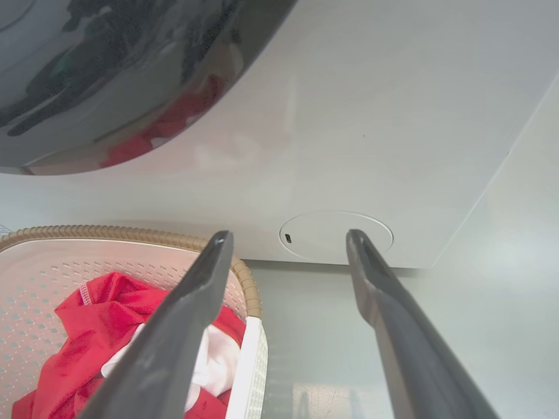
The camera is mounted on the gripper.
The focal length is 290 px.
The depth of the spot at (113, 332) is 26 cm.
The range from the camera to the spot at (4, 306) is 29 cm.
The spot at (505, 298) has a depth from the camera of 30 cm.
Checking the spot at (402, 262) against the spot at (445, 231), the one with less depth is the spot at (445, 231).
In this image, the depth of the spot at (378, 86) is roughly 17 cm.
The spot at (411, 43) is at a depth of 15 cm.
Measured in 3D, the distance from the spot at (402, 262) to the spot at (113, 332) is 31 cm.
